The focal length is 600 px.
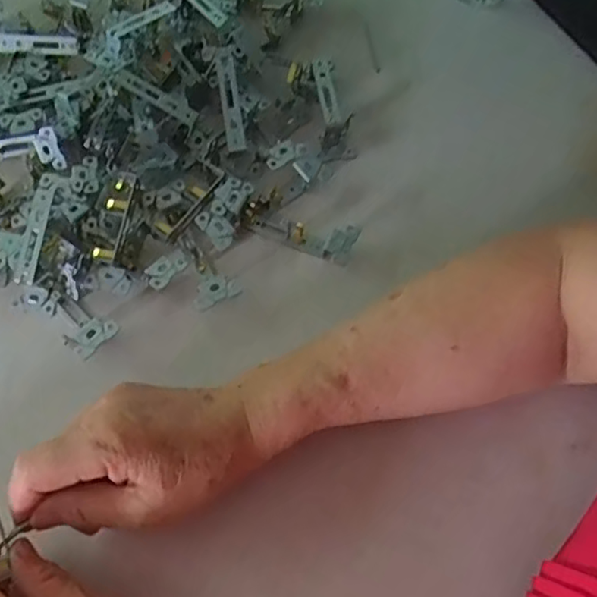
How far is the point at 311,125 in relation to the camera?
0.489 metres

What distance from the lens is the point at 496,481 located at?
38.4 cm

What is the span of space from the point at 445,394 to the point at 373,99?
0.301 metres

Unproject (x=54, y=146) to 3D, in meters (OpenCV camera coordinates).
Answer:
(-0.189, -0.118, 0.452)

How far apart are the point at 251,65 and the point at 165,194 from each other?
0.129 m

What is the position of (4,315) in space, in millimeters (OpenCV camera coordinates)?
(-213, 13, 424)

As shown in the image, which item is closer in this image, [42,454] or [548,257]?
[42,454]

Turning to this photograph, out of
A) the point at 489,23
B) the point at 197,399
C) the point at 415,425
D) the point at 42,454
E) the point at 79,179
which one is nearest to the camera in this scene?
the point at 42,454

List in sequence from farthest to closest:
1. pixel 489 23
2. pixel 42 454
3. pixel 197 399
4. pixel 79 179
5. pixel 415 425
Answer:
pixel 489 23 → pixel 79 179 → pixel 415 425 → pixel 197 399 → pixel 42 454

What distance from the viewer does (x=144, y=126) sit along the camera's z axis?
434mm

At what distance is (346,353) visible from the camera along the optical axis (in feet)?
1.166

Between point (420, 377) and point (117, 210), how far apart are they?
0.802ft

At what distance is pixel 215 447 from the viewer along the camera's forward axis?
329 millimetres

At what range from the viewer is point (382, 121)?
543 mm

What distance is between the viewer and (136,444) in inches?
12.26

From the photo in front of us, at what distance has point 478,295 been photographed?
359mm

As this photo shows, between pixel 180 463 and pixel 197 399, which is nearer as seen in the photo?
pixel 180 463

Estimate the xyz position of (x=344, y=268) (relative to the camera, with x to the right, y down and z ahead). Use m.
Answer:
(0.032, -0.022, 0.430)

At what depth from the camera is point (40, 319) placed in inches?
16.66

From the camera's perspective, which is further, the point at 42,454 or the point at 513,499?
the point at 513,499

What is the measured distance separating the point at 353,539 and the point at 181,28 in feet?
1.515

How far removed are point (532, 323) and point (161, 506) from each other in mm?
235

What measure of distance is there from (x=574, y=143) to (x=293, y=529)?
0.397m
